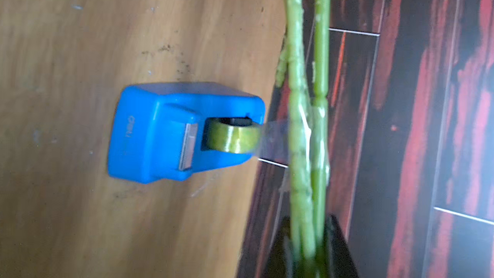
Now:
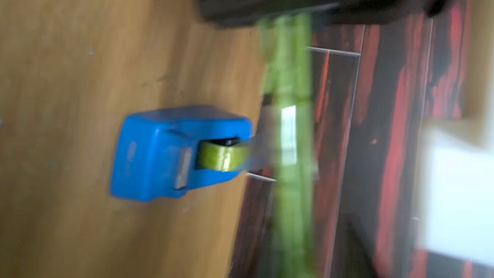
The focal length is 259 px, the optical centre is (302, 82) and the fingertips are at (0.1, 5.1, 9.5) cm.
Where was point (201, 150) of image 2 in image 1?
[209, 129]
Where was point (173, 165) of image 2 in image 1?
[177, 144]
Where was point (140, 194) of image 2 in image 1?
[140, 174]
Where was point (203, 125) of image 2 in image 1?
[211, 101]
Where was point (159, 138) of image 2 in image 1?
[161, 113]
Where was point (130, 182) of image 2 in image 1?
[128, 161]
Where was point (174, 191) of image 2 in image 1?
[178, 172]
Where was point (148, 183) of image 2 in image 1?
[149, 162]
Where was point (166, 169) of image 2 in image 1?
[169, 147]
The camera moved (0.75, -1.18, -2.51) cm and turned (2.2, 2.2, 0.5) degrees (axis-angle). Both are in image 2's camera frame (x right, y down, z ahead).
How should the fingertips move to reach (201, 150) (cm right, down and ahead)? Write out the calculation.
In image 1: (209, 129)
Lens distortion: small
With the camera's turn undone = (209, 129) rotated by (-2.2, -2.2, -0.5) degrees = (197, 141)
Disparity in y = 141 - 150 = -9 px, too small to triangulate
Depth by eye ≈ 20.8 cm
Right of the camera ≈ -8.1 cm
Down from the camera ≈ 5.1 cm
Offset = (right, down, depth) - fingertips = (-8.1, 5.1, 20.8) - (0.1, 5.1, 9.5) = (-8.2, 0.0, 11.3) cm
Would the fingertips close on that exact spot? no
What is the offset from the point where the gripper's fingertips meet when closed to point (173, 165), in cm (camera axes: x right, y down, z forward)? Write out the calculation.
In image 1: (177, 144)
Lens distortion: small
With the camera's turn undone = (177, 144) rotated by (-2.2, -2.2, -0.5) degrees = (164, 157)
Disparity in x = 164 - 173 = -9 px, too small to triangulate
Depth by eye ≈ 18.0 cm
Right of the camera ≈ -9.0 cm
Down from the camera ≈ 5.4 cm
Offset = (right, down, depth) - fingertips = (-9.0, 5.4, 18.0) - (0.1, 5.1, 9.5) = (-9.1, 0.3, 8.5) cm
Would the fingertips close on that exact spot? no
